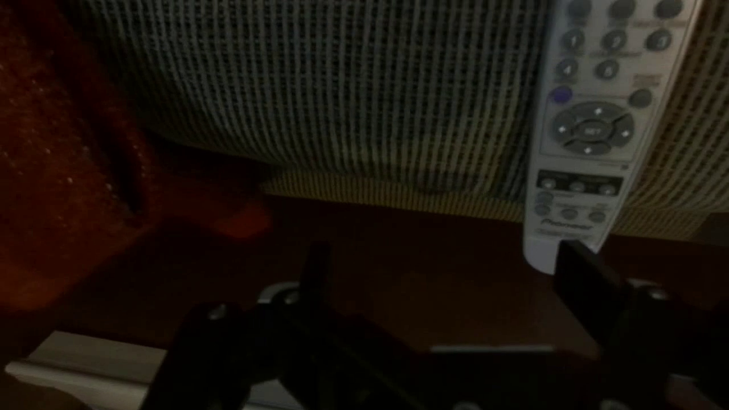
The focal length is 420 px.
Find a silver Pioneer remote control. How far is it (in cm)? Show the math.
Location: (616, 44)
Edges: (534, 118), (650, 142)
Size in pixels = sqrt((650 - 534)^2 + (142 - 118)^2) = 118 px
True size: about 4.6 cm
Distance = focal length * true size / size in pixels = 420 * 4.6 / 118 = 16.4 cm
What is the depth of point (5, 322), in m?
0.45
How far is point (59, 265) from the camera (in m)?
0.19
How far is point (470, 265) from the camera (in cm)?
41.4
